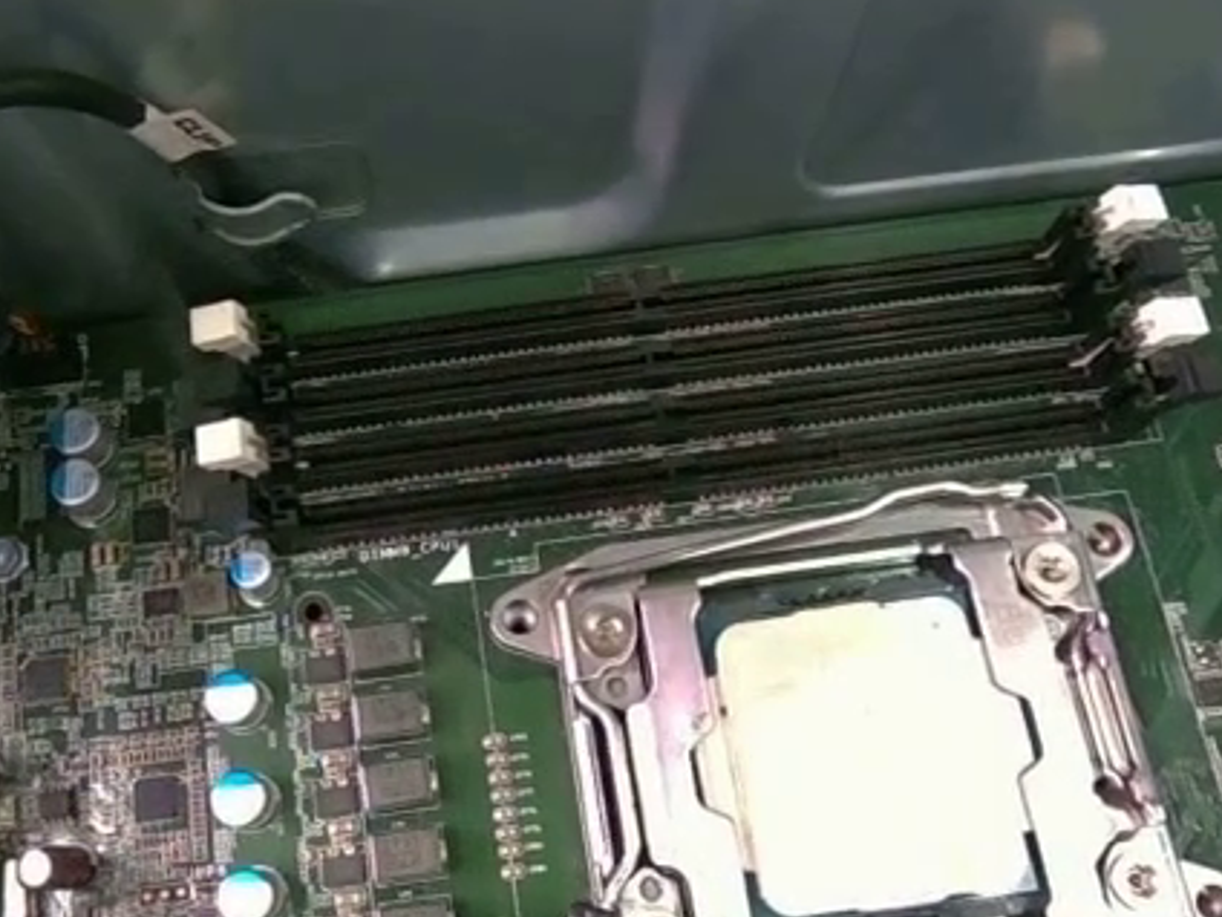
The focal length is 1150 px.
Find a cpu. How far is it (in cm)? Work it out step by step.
Pixel: (877, 756)
Opposite edges: (700, 784), (1027, 730)
Apparent size = sqrt((1027 - 700)**2 + (784 - 730)**2) = 331 px
Physical size ~ 4.9 cm
Depth = focal length * physical size / apparent size = 1150 * 4.9 / 331 = 17.0 cm
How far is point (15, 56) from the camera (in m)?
0.144
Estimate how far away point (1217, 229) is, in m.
0.201
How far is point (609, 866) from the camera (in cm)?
16.8
